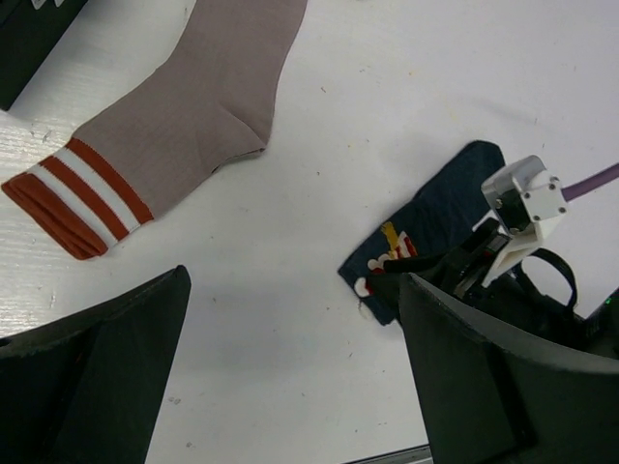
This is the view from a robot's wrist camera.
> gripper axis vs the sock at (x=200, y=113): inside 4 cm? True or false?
False
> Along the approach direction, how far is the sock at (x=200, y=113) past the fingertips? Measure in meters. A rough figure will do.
0.17 m
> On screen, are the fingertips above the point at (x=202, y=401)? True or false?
True
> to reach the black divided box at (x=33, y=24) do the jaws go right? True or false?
False
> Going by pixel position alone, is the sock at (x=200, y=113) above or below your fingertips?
Above
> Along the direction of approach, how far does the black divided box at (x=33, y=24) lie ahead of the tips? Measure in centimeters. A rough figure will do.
14 cm
